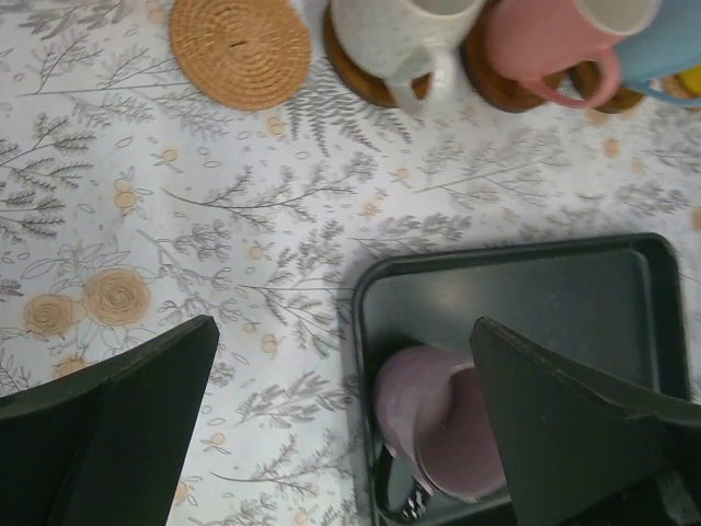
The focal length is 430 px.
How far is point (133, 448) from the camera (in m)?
0.09
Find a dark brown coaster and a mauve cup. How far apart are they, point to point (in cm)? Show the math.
Dark brown coaster: at (502, 92), depth ≈ 36.8 cm
Mauve cup: at (432, 415), depth ≈ 34.9 cm
Difference in the image plane ≈ 28.2 cm
Depth difference = 36.8 − 34.9 = 1.9 cm
Straight-line distance = √(difference in the image plane² + depth difference²) = √(28.2² + 1.9²) = 28.3 cm
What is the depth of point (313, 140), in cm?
32.6
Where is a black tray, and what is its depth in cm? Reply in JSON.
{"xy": [597, 300], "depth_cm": 41.1}
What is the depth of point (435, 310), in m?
0.35
